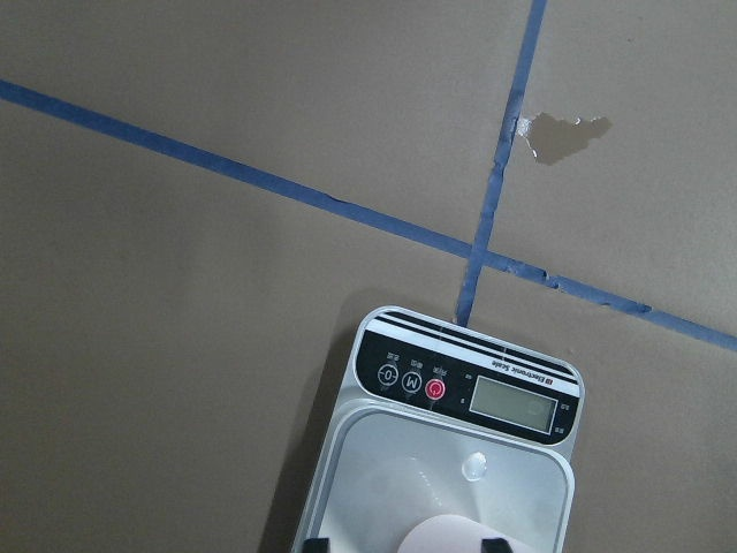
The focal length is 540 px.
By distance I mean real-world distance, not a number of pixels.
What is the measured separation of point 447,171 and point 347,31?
107 millimetres

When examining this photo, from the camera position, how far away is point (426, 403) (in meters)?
0.307

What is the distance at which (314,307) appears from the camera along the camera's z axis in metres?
0.316

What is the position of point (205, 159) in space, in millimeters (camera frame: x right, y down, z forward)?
(-94, -69, 309)

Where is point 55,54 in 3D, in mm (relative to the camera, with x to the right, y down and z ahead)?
(-173, -124, 295)

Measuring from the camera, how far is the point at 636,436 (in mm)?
359

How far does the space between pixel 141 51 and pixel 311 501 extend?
26.8cm

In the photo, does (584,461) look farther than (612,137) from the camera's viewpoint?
No

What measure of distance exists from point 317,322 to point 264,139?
0.368ft

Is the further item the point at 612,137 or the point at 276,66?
the point at 612,137

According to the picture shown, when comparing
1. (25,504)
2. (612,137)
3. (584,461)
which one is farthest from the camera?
(612,137)

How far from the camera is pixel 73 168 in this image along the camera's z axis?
0.293 metres

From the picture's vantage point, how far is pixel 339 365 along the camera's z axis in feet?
1.040

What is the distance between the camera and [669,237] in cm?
37.8

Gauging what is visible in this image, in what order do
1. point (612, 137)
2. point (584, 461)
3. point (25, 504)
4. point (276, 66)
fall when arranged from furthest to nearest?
point (612, 137) → point (584, 461) → point (276, 66) → point (25, 504)

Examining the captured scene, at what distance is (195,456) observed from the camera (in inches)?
11.62

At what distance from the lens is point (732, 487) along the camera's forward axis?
1.229ft

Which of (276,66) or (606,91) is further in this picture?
(606,91)

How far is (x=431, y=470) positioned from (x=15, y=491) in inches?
8.53

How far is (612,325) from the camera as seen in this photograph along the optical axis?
0.361 metres

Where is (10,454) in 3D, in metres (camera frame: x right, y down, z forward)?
(-0.185, 0.090, 0.275)

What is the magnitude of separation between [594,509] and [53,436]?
1.073 feet

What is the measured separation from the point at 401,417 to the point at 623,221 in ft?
0.691
